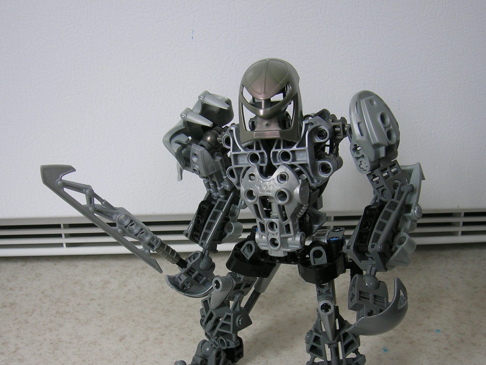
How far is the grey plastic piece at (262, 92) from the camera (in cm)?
30.8
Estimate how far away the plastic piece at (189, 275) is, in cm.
33.6
